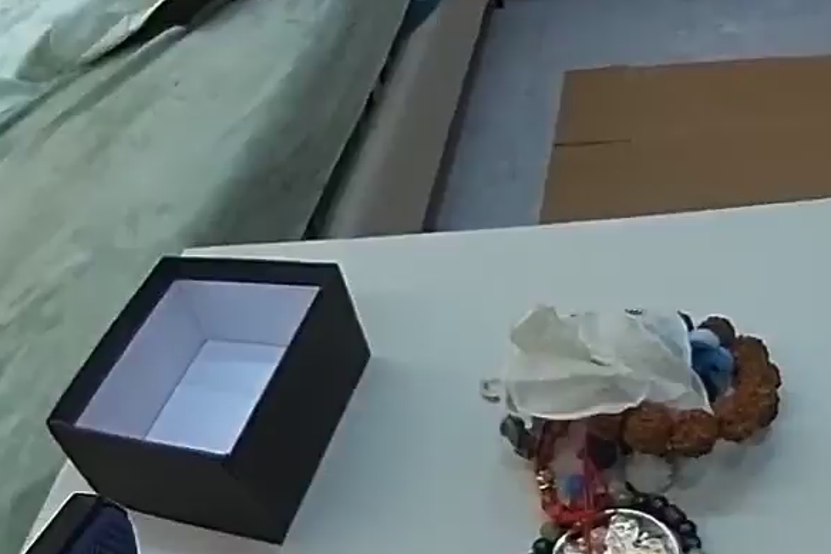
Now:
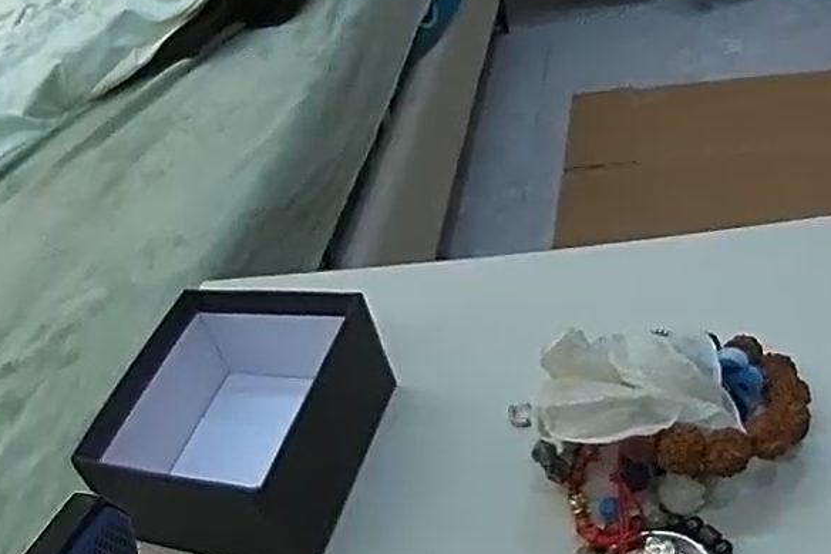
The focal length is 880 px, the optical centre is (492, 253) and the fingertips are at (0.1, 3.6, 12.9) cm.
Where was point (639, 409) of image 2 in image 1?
[608, 386]
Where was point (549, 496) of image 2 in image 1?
[517, 470]
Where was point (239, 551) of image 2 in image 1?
[209, 517]
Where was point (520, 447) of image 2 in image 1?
[489, 421]
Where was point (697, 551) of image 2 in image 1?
[661, 531]
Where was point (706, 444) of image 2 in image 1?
[672, 424]
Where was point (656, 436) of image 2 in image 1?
[624, 414]
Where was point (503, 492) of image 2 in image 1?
[472, 465]
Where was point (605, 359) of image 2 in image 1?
[576, 336]
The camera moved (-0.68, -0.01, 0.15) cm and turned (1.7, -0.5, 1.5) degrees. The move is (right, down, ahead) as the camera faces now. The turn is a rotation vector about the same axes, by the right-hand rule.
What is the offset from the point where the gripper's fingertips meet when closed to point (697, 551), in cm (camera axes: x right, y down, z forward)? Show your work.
In image 1: (661, 531)
Lens distortion: too large to triangulate
Depth by eye ≈ 30.3 cm
Right of the camera ≈ 7.5 cm
Down from the camera ≈ 10.9 cm
From the fingertips = (right, down, depth) − fingertips = (7.5, 10.9, 30.3) − (0.1, 3.6, 12.9) = (7.4, 7.3, 17.4) cm
Between the fingers? no
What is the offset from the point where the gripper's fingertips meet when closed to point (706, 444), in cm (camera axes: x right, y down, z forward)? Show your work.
In image 1: (672, 424)
Lens distortion: small
Corrected for the turn = (672, 424) rotated by (-1.7, 0.5, -1.5) degrees = (686, 447)
Parallax in x = 686 − 706 = -20 px
Pixels from centre = 686 − 492 = 194 px
Depth = (focal length × move right − pixels from centre × move ahead) ÷ parallax = (880 × (-0.68) − 194 × 0.15) ÷ (-20) = (-598.4 − 29.1) ÷ (-20) = -627.5 ÷ (-20) = 31.4 cm
Right of the camera ≈ 7.9 cm
Down from the camera ≈ 7.1 cm
From the fingertips = (right, down, depth) − fingertips = (7.9, 7.1, 31.4) − (0.1, 3.6, 12.9) = (7.8, 3.5, 18.5) cm
Between the fingers? no
